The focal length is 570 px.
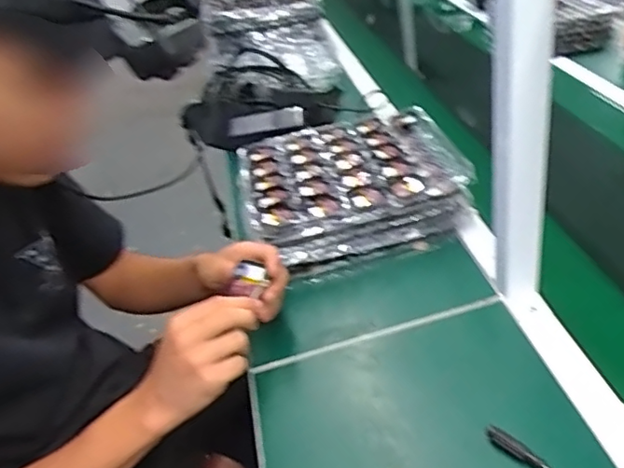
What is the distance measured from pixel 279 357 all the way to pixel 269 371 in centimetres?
2.4

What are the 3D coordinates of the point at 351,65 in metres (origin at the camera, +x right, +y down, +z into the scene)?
(0.115, -0.444, 1.564)

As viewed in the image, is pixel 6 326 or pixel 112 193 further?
pixel 112 193

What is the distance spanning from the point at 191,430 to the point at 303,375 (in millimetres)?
243

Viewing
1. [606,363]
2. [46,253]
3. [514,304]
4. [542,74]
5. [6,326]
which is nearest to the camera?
[542,74]

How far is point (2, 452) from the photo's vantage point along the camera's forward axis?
704 mm

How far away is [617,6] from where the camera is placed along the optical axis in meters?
1.345

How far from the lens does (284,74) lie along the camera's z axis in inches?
52.02

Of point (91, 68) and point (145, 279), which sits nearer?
point (91, 68)

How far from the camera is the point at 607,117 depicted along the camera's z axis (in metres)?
1.222

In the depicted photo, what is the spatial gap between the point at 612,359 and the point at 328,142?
0.540 metres

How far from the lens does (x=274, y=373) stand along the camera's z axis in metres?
0.643

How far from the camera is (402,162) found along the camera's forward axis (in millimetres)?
802

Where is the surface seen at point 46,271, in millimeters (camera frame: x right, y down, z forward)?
(-313, 50, 792)

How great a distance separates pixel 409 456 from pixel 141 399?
0.268 m

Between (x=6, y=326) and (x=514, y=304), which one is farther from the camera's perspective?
(x=6, y=326)

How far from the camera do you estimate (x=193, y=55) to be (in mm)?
586

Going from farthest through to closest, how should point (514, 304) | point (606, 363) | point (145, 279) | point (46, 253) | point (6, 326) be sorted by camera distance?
1. point (145, 279)
2. point (46, 253)
3. point (6, 326)
4. point (514, 304)
5. point (606, 363)

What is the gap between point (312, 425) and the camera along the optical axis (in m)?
0.563

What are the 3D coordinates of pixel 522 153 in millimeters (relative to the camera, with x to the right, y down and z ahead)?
(211, -82, 548)

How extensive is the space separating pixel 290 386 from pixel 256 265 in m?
0.138

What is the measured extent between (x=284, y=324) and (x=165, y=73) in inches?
11.94

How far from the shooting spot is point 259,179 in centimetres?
85.5
